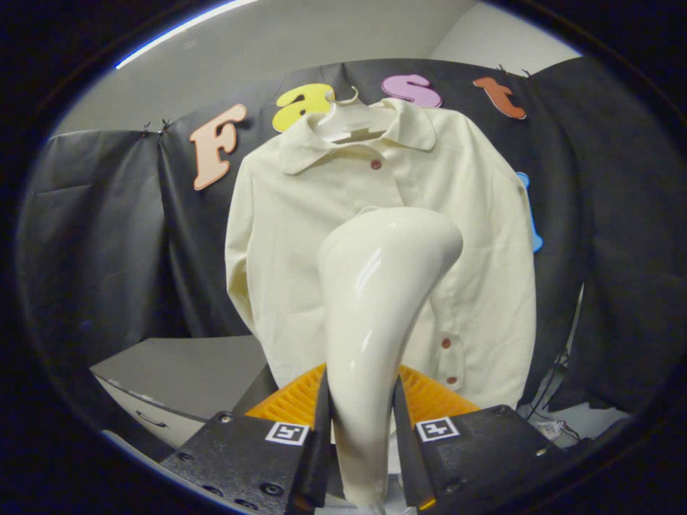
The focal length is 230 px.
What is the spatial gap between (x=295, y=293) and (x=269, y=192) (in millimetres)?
145

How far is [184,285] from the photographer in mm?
649

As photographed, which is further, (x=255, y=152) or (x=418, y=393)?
(x=255, y=152)

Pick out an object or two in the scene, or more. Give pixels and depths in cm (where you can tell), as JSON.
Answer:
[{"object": "glossy white garment steamer", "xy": [380, 300], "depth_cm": 11.0}, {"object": "white hanger", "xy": [351, 121]}, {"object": "cream button-up shirt", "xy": [473, 236], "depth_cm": 26.5}]

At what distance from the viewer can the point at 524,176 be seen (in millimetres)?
566

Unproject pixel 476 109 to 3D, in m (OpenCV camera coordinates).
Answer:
(0.450, -0.614, 0.568)

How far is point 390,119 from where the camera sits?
11.00 inches

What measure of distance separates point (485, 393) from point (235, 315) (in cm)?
69.1

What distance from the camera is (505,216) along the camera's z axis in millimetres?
264

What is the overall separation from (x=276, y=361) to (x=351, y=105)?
421 mm

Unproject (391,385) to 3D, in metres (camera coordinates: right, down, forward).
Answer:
(0.023, 0.075, 0.101)

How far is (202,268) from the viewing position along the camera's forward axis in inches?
25.60

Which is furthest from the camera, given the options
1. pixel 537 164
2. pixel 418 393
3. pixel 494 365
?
pixel 537 164

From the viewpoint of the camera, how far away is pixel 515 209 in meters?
0.260

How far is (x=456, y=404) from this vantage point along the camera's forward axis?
76 mm

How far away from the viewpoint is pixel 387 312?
4.27 inches

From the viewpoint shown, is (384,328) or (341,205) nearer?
(384,328)

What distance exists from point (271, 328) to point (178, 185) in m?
0.718
